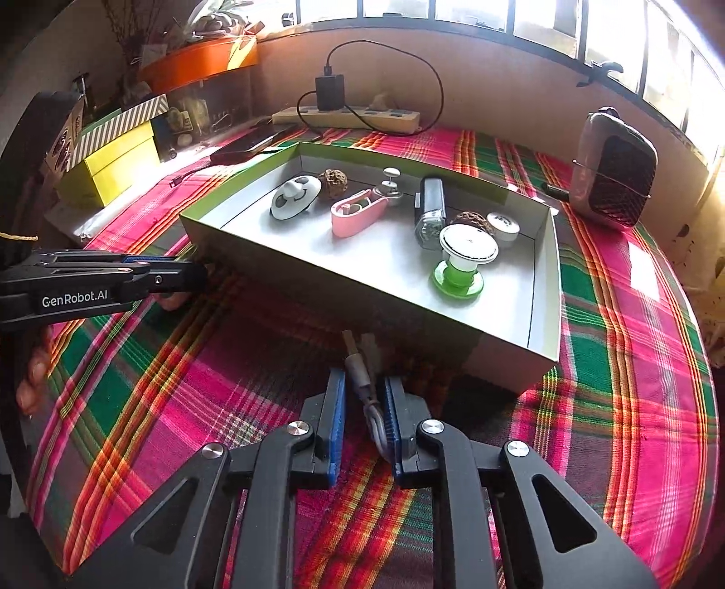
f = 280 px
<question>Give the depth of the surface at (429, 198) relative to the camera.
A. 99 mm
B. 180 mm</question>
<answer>B.</answer>
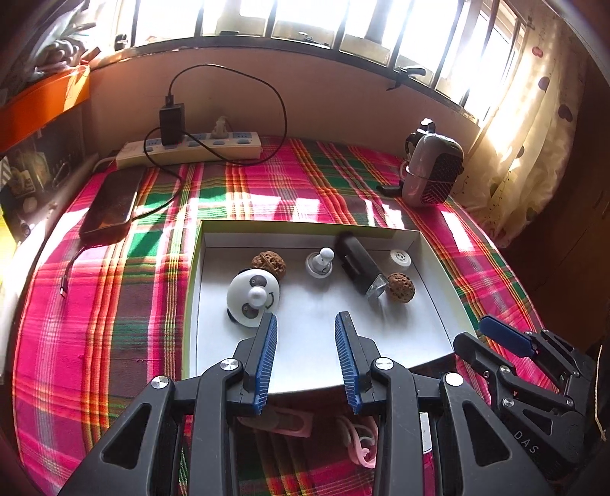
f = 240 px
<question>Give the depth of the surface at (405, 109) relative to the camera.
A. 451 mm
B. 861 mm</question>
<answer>A.</answer>
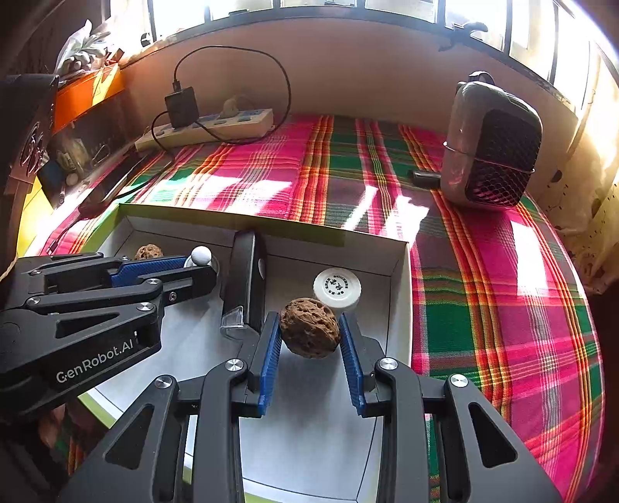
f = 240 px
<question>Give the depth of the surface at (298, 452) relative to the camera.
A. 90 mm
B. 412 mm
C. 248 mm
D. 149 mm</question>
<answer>A.</answer>
